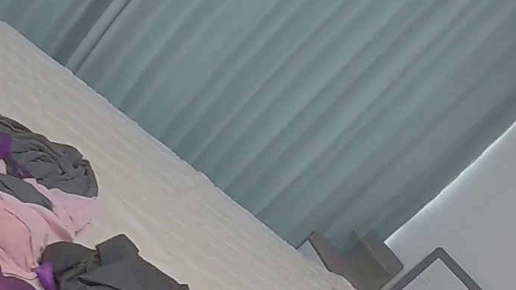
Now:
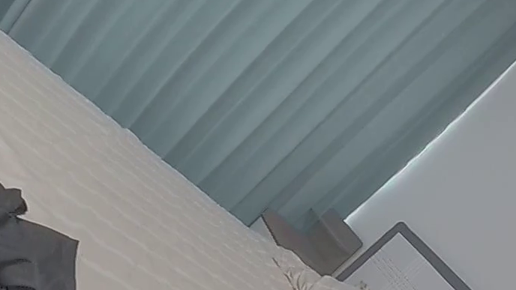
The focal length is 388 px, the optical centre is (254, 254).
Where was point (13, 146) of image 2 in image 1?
[145, 224]
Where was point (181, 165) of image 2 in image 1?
[239, 196]
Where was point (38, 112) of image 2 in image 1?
[143, 176]
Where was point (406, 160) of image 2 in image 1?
[442, 185]
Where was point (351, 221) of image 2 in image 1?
[391, 243]
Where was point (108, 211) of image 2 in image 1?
[226, 276]
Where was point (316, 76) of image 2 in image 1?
[366, 112]
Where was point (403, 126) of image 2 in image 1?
[442, 154]
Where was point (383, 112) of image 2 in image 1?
[424, 142]
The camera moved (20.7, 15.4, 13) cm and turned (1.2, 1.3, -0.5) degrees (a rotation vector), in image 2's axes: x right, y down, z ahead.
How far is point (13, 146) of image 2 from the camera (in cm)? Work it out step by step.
Same point in image 1: (145, 224)
Lens distortion: too large to triangulate
Depth by eye ≈ 63.3 cm
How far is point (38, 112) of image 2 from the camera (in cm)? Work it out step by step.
Same point in image 1: (143, 176)
Lens distortion: too large to triangulate
Depth by eye ≈ 80.8 cm
